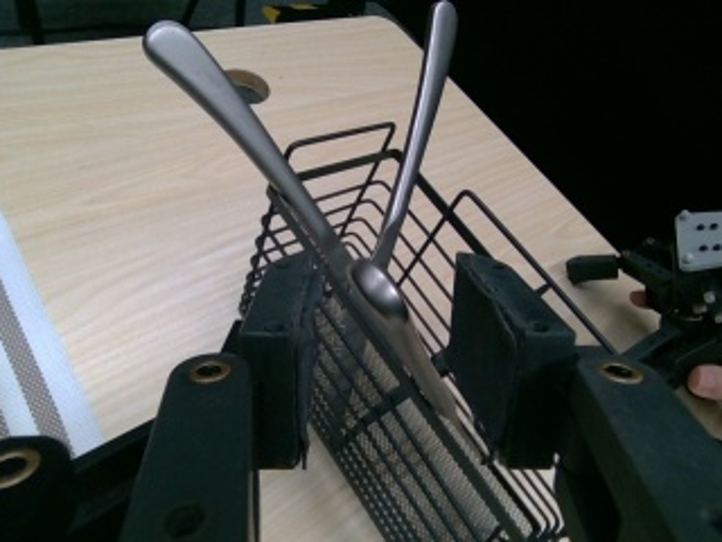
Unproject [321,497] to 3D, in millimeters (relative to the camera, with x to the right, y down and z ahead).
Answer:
(-22, 127, 272)

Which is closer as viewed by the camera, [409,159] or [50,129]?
[409,159]

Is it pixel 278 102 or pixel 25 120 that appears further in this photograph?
pixel 278 102

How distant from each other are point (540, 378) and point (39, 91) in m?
0.427

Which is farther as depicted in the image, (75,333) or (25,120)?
(25,120)

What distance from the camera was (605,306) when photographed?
0.433 m

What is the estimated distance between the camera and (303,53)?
1.647 feet

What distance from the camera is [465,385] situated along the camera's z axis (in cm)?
9.9

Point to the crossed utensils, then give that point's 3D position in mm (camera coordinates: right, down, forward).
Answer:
(380, 281), at (4, 2, 95)

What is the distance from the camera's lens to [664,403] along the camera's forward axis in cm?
6.4

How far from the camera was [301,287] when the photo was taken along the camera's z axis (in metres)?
0.092

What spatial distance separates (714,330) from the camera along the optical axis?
0.325 m

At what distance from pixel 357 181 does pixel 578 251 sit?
0.218 meters

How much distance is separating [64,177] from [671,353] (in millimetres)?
431

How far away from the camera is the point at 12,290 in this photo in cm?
27.8

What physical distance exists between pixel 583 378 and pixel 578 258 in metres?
0.387

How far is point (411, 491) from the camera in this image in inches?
11.22

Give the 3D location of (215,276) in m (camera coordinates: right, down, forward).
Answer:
(-0.098, 0.004, 0.328)
